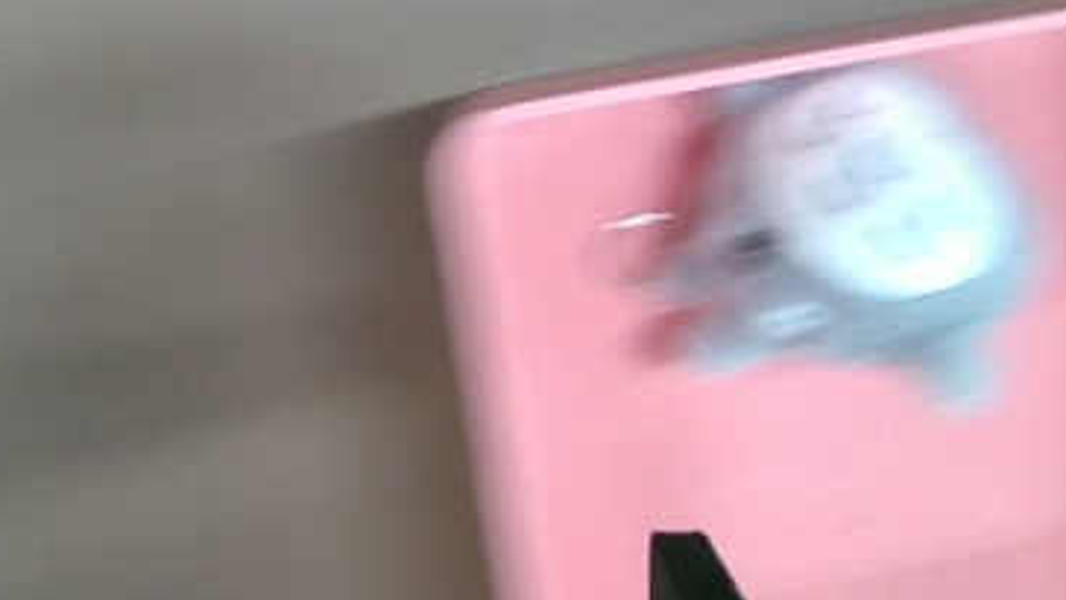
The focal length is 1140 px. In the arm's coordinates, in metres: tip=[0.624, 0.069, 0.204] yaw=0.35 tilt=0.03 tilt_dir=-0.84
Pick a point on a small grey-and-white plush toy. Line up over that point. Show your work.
Small grey-and-white plush toy: pixel (862, 223)
Spot straight below the gripper: (342, 232)
Offset right in the image ≈ 0.142 m
Offset up in the image ≈ 0.015 m
Image right, in the arm's axes = (cos(yaw), sin(yaw)) = (cos(0.35), sin(0.35)) = (0.939, 0.343)
Image up, in the arm's axes = (-sin(yaw), cos(yaw)) = (-0.343, 0.939)
Move = offset right × image right + offset up × image up = 0.142 × (0.939, 0.343) + 0.015 × (-0.343, 0.939) = (0.128, 0.063) m
Goal = tip + move = (0.624, 0.069) + (0.128, 0.063) = (0.752, 0.132) m
Distance to move = √(0.128² + 0.063²) = 0.143 m
Lined up to begin with (within 0.02 m)? 0.143 ≥ 0.02, so no
